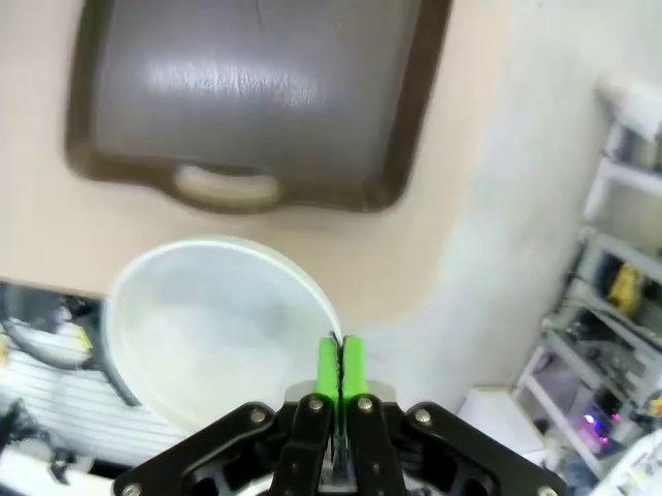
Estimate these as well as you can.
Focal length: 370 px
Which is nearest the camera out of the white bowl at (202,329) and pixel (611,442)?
the white bowl at (202,329)
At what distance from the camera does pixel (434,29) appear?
25.7 cm
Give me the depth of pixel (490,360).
173.4 cm
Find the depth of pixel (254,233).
32.0 cm
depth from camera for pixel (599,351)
152.8 cm
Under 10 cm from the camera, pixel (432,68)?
no
